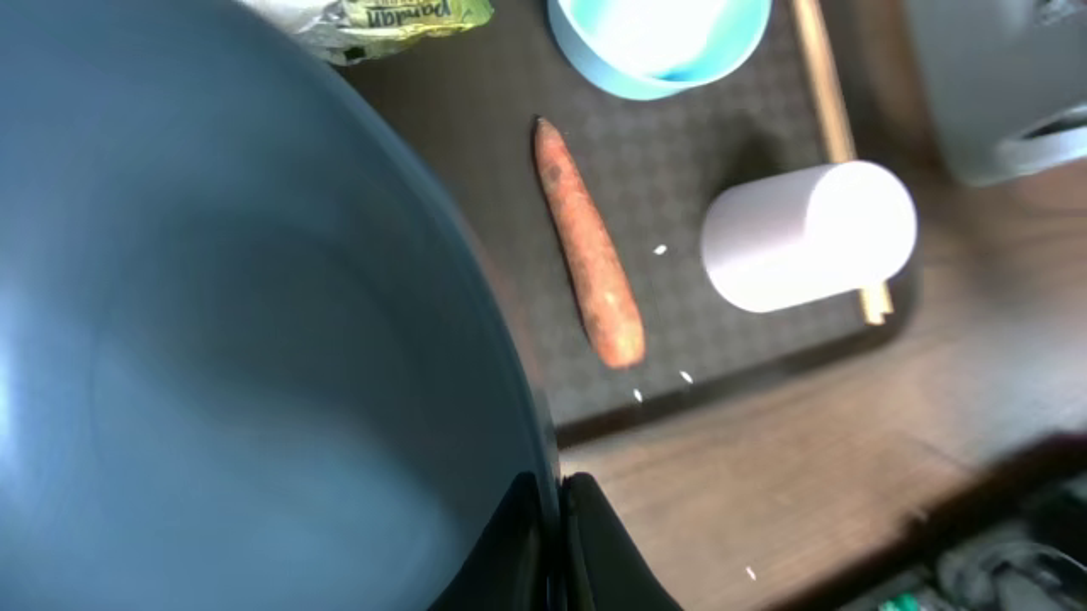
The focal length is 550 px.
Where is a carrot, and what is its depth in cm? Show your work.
Pixel: (608, 314)
Opposite edges: (546, 121), (627, 366)
Apparent size = sqrt((627 - 546)**2 + (366 - 121)**2) = 258 px
Real size ~ 13.5 cm
Depth = focal length * real size / apparent size = 550 * 13.5 / 258 = 28.8 cm
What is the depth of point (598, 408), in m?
0.30
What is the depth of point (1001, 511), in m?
0.35
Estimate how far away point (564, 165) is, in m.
0.29
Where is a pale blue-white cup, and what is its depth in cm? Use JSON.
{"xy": [598, 65], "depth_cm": 27.6}
